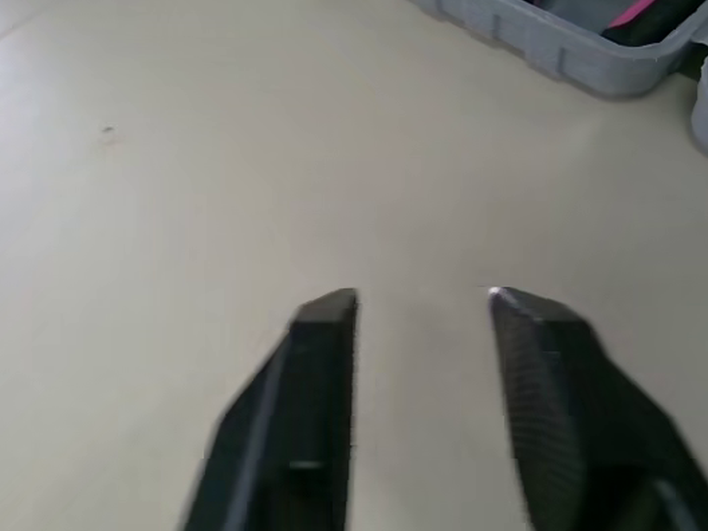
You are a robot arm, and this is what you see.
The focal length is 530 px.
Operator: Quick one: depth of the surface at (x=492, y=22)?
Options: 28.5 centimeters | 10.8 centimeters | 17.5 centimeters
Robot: 17.5 centimeters
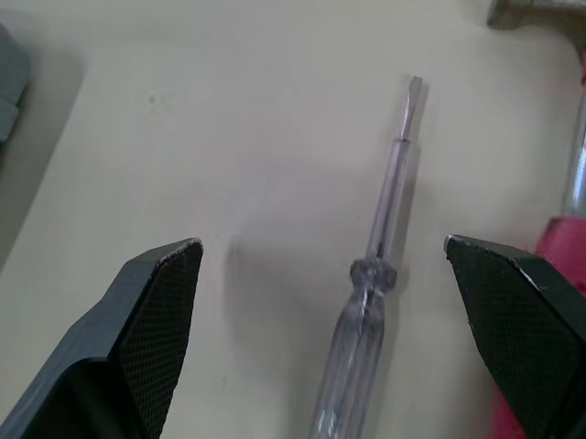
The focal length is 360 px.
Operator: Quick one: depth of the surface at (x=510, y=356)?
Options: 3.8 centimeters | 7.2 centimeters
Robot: 7.2 centimeters
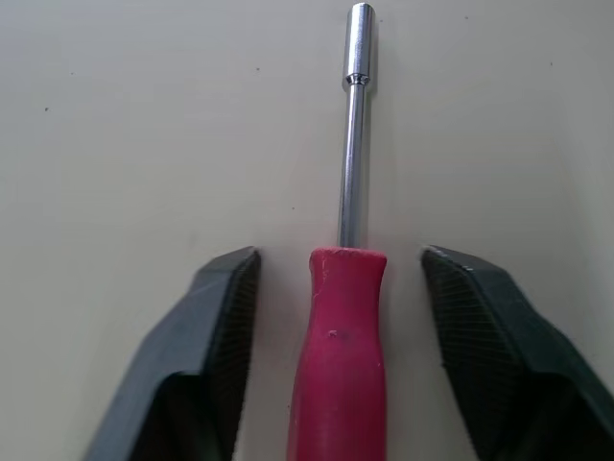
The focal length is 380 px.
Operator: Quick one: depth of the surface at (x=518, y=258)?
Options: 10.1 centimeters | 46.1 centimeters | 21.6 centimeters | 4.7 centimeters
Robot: 10.1 centimeters
